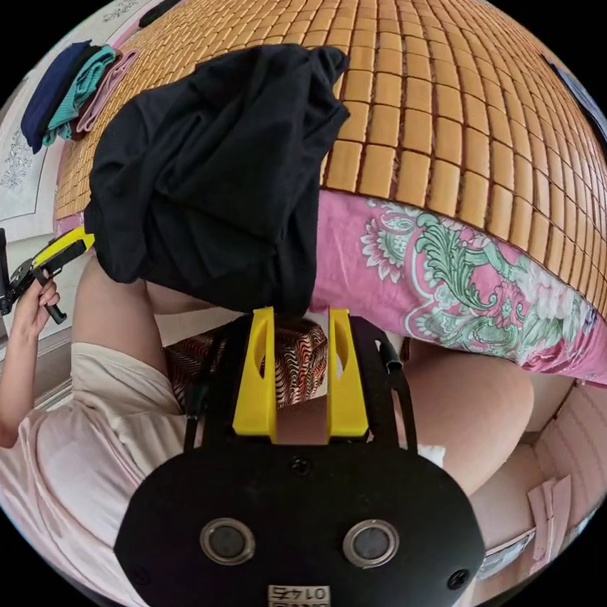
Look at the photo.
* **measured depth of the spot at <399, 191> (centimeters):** 10.9
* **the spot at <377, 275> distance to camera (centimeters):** 13.2
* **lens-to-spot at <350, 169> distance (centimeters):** 11.4
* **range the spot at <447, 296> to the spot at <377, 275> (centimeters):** 5.5
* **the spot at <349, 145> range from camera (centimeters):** 11.0
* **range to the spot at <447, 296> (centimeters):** 12.2
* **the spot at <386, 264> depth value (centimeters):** 12.8
